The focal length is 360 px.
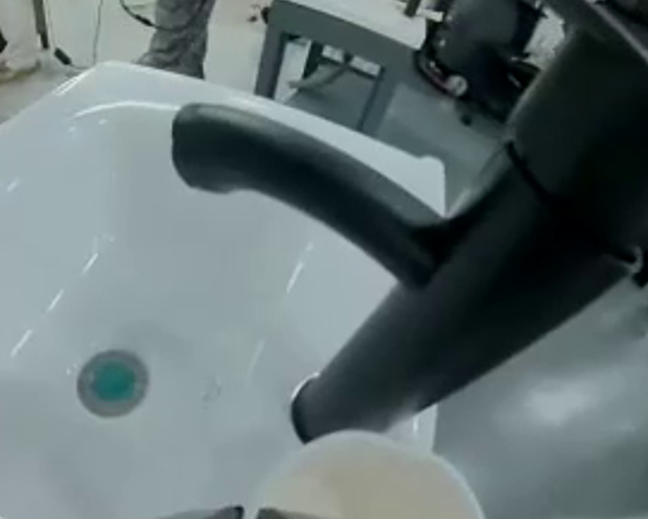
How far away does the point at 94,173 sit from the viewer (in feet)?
0.91

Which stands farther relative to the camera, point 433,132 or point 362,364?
point 433,132

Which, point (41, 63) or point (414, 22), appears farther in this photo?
point (41, 63)

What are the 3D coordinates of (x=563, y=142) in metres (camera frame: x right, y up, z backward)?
(0.053, 0.027, -0.075)

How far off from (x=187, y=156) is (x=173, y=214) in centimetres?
19.5

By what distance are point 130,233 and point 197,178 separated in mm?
189

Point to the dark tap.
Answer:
[491,235]

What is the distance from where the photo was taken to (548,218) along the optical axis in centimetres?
8.1

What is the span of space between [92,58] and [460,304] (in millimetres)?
2640

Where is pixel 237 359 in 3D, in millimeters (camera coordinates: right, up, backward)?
(-53, -62, -212)

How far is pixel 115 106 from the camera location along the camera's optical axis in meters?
0.33

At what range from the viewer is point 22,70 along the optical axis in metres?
1.60

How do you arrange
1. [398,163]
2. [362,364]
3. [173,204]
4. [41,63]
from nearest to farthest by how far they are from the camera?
[362,364]
[173,204]
[398,163]
[41,63]

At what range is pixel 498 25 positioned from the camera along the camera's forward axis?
1934 millimetres

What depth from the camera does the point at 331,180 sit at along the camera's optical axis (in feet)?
0.34

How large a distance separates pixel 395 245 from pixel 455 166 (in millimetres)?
1770

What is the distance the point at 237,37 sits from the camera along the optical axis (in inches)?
102.01

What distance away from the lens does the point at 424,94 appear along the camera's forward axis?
2136mm
